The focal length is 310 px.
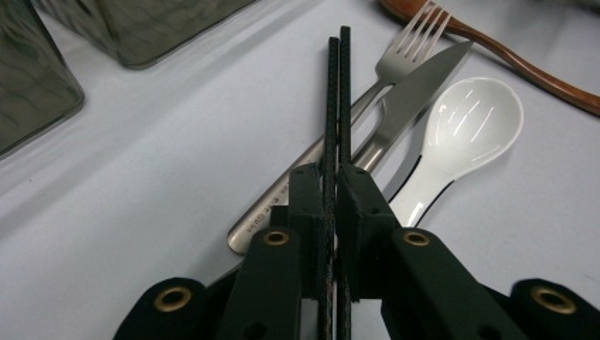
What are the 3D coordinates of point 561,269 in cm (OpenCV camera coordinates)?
(11.7, 4.5, 13.7)

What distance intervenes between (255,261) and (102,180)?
0.098m

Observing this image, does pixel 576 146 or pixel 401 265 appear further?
pixel 576 146

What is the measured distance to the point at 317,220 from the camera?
0.075 m

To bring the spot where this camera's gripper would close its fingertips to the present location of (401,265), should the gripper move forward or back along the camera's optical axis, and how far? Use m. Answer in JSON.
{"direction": "back", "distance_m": 0.051}

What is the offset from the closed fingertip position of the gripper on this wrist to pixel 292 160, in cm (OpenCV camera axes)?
(-1.3, -1.2, 3.2)

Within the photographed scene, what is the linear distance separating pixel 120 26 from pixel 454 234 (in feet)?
0.590

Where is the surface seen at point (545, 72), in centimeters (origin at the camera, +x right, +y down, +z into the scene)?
(16.2, -6.4, 20.1)

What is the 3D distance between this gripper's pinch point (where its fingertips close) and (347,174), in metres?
0.018

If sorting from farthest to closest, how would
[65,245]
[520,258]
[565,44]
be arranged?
[565,44] > [520,258] > [65,245]

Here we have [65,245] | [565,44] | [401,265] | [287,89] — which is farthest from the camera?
[565,44]

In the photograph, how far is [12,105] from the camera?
117 millimetres

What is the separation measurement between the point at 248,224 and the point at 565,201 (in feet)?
0.531

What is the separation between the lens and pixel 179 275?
0.113m

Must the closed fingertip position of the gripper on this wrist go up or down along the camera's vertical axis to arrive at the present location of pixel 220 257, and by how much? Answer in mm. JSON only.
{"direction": "down", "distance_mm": 26}

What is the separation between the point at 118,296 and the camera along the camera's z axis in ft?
0.347

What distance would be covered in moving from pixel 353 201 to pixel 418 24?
0.585ft

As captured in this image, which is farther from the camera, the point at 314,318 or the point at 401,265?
the point at 314,318

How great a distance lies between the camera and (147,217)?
12.2 cm

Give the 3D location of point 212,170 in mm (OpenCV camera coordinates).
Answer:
(-39, 0, 137)

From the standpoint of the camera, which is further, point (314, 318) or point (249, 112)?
point (249, 112)

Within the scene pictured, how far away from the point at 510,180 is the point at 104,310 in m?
0.190

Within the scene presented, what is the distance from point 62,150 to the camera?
0.131 m

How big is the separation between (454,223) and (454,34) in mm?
142

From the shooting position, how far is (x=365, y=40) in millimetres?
206

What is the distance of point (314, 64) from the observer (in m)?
0.184

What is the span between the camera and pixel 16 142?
0.413ft
